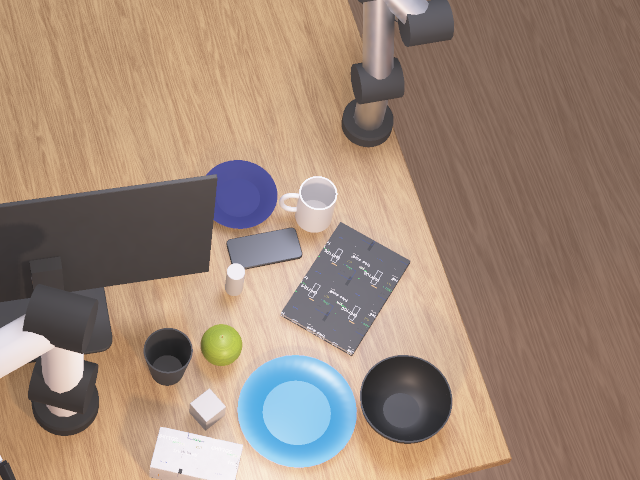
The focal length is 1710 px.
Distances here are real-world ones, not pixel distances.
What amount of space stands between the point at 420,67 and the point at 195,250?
163.9cm

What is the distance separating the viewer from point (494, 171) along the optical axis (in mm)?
4505

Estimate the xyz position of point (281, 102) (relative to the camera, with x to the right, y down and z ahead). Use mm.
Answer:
(-80, -287, 3561)

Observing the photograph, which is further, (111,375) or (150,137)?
(150,137)

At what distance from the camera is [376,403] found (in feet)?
10.741

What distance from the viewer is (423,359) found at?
3.258 metres

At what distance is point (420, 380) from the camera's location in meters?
3.288

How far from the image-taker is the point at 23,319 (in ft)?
9.431

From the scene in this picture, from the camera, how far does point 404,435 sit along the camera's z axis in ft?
10.654

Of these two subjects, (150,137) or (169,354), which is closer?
(169,354)

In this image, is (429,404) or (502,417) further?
(502,417)

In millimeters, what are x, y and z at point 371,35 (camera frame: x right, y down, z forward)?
(99, -394, 3291)

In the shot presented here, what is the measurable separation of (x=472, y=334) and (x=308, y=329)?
3.411 ft

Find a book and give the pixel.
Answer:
(345, 288)

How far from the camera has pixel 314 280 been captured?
3372 millimetres

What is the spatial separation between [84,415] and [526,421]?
4.583ft

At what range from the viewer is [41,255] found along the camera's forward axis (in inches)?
119.37

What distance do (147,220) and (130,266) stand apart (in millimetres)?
181

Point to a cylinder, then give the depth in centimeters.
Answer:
(234, 279), 328.6 centimeters
